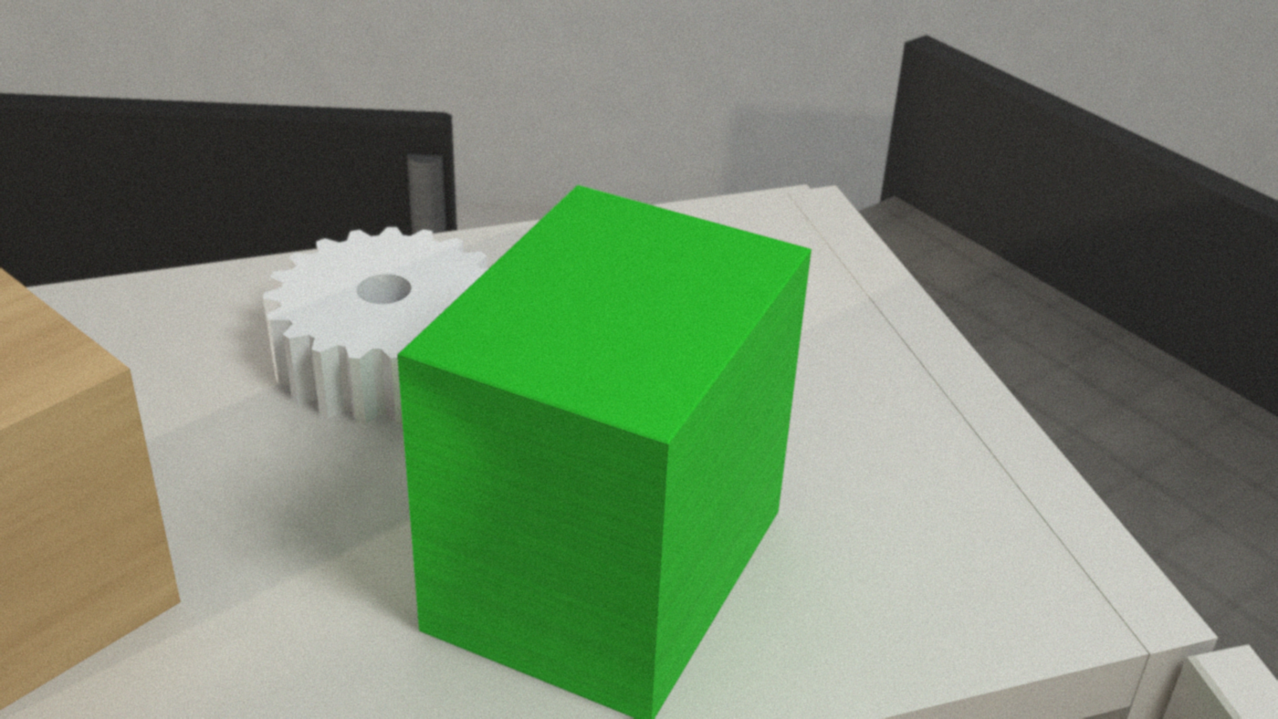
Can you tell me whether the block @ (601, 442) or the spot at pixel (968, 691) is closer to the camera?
The block @ (601, 442), it seems.
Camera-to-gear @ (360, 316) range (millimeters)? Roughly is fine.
Close to 333 mm.
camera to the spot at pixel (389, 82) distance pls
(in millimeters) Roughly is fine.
It's 2552 mm away.
